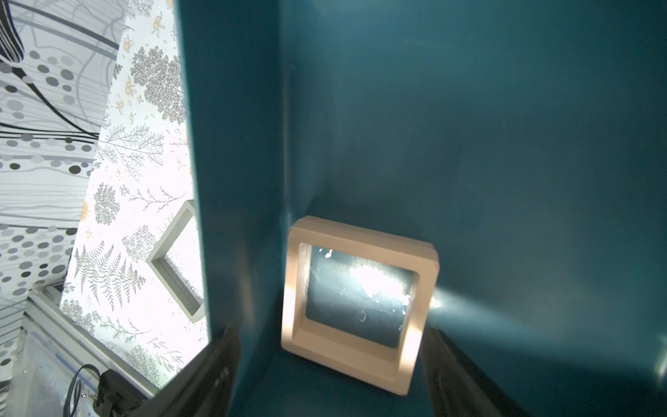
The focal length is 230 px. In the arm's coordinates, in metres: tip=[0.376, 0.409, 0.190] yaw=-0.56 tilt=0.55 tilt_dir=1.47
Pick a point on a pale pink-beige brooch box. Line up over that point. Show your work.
Pale pink-beige brooch box: pixel (357, 307)
Where the gripper would land: (348, 307)
Error right in the image ≈ 0.005 m
Error up in the image ≈ 0.001 m
Image right, in the arm's axes = (cos(yaw), sin(yaw)) = (cos(-0.56), sin(-0.56)) = (0.847, -0.531)
Image up, in the arm's axes = (-sin(yaw), cos(yaw)) = (0.531, 0.847)
Move = error right × image right + error up × image up = 0.005 × (0.847, -0.531) + 0.001 × (0.531, 0.847) = (0.005, -0.002) m
Goal = tip + move = (0.376, 0.409) + (0.005, -0.002) = (0.381, 0.407) m
Length of the move = √(0.005² + (-0.002)²) = 0.005 m
Already lined up (within 0.02 m)? 0.005 < 0.02, so yes
